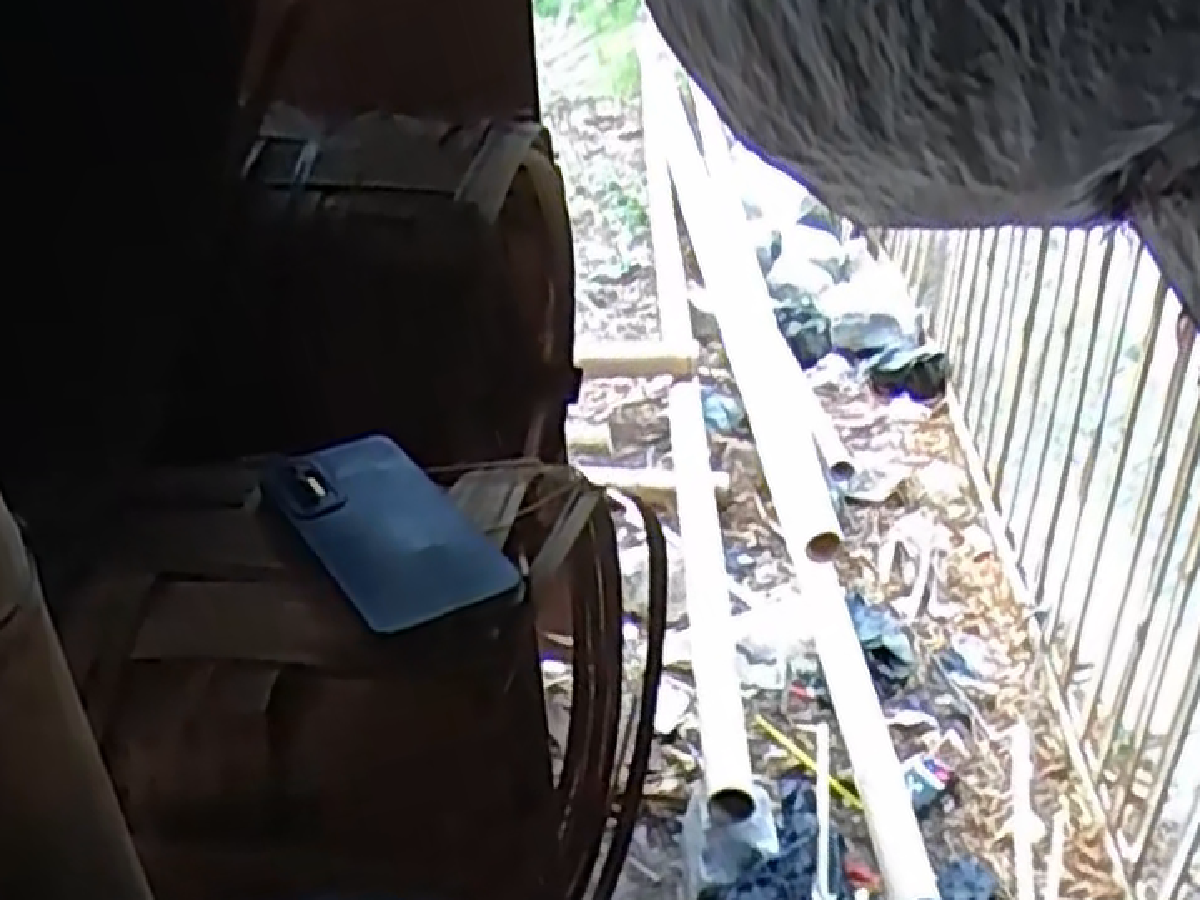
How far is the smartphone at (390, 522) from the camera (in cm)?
58.1
